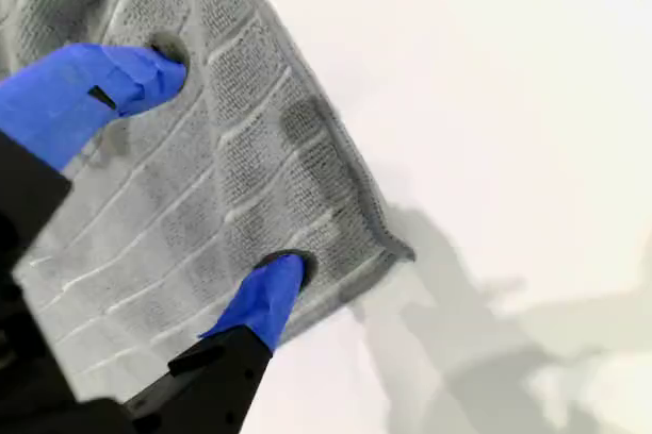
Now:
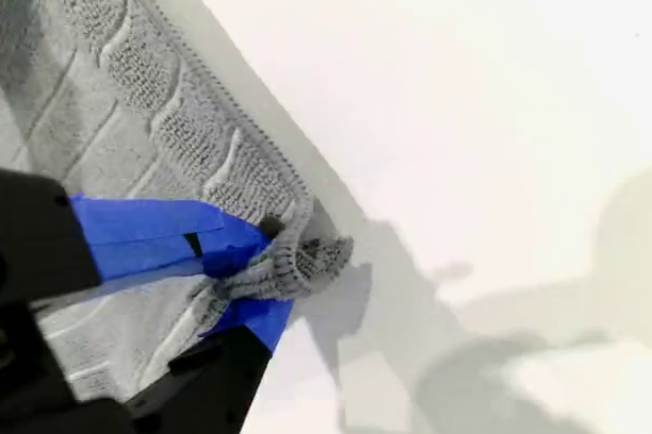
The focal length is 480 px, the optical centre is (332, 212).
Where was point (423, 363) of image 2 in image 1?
[463, 359]
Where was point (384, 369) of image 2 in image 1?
[424, 362]
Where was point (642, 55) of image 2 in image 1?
out of view
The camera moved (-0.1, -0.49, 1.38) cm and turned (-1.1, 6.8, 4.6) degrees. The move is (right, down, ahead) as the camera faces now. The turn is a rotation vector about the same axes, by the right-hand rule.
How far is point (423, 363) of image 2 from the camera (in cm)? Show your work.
In image 1: (463, 359)
Lens distortion: small
With the camera's turn undone = (463, 359) rotated by (1.1, -6.8, -4.6) degrees = (413, 337)
Disparity in y = 337 - 363 = -26 px
Pixels from centre = 337 - 212 = 125 px
Depth = (focal length * move down - pixels from centre * move ahead) / disparity = (480 * (-0.49) - 125 * 1.38) / (-26) = (-235.2 - 172.5) / (-26) = -407.7 / (-26) = 15.7 cm
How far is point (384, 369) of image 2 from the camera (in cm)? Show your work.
In image 1: (424, 362)
Lens distortion: small
With the camera's turn undone = (424, 362) rotated by (1.1, -6.8, -4.6) degrees = (377, 344)
Disparity in y = 344 - 369 = -25 px
Pixels from centre = 344 - 212 = 132 px
Depth = (focal length * move down - pixels from centre * move ahead) / disparity = (480 * (-0.49) - 132 * 1.38) / (-25) = (-235.2 - 182.16) / (-25) = -417.36 / (-25) = 16.7 cm
